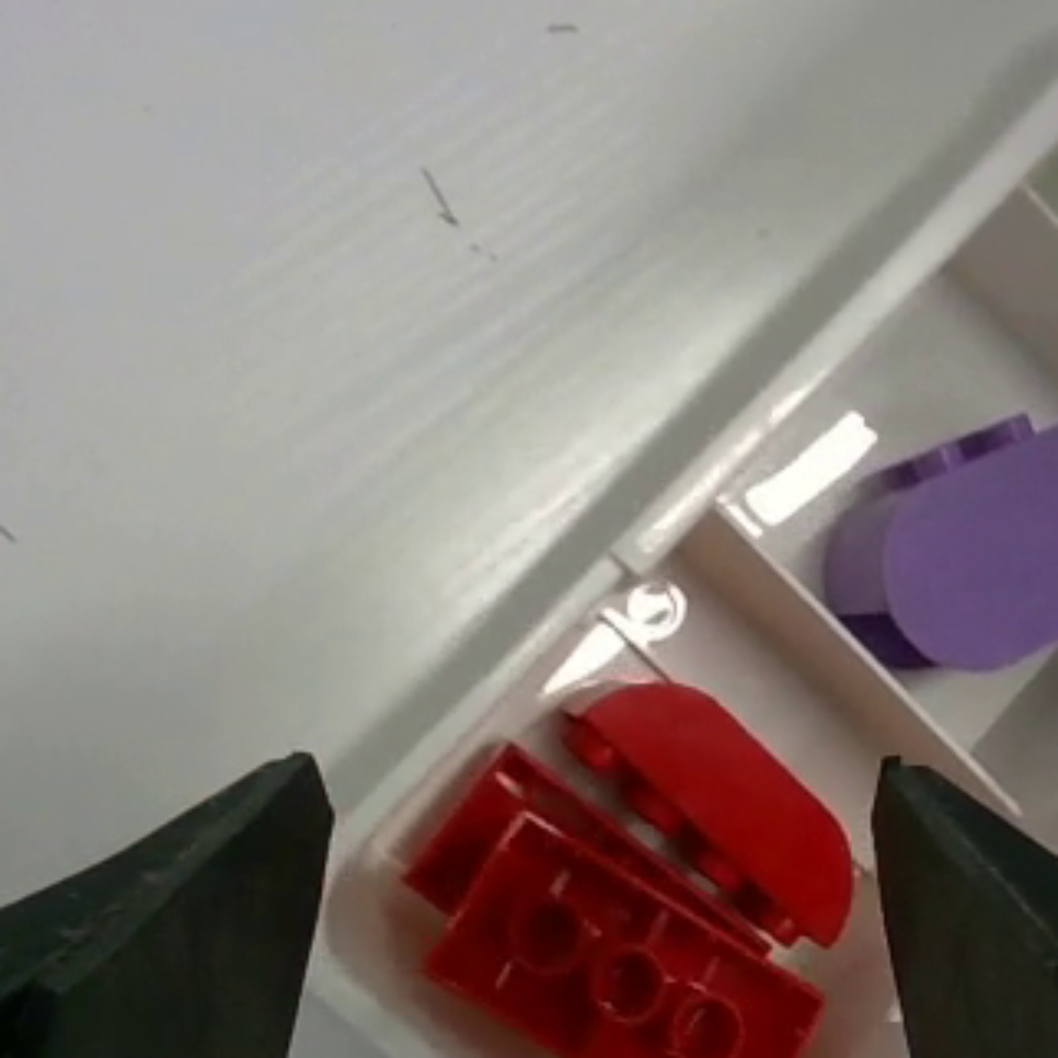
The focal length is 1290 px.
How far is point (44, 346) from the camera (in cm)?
24.1
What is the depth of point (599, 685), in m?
0.26
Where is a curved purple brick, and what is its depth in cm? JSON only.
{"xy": [1023, 547], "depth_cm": 24.3}
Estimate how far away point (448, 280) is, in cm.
25.8
